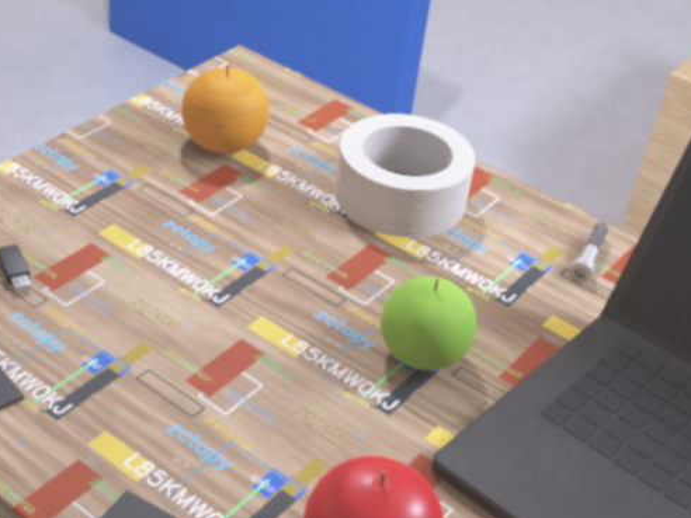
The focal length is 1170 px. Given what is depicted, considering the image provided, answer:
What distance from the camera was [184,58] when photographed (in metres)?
2.865

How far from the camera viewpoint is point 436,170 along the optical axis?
1.010m

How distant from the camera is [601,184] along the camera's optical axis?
268.5cm

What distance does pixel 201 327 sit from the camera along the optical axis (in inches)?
33.24

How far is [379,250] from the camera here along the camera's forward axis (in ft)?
3.079

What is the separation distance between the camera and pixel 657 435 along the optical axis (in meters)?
0.793

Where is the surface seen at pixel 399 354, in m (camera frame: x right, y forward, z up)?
(0.037, 0.814, -0.066)

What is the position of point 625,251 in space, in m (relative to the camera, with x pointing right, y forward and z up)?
(0.230, 0.973, 0.006)

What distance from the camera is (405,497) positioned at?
64.8cm

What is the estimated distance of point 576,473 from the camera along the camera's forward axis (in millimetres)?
759

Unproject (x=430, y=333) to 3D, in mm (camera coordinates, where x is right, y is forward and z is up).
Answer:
(57, 796, -50)

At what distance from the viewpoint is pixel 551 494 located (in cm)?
74.3
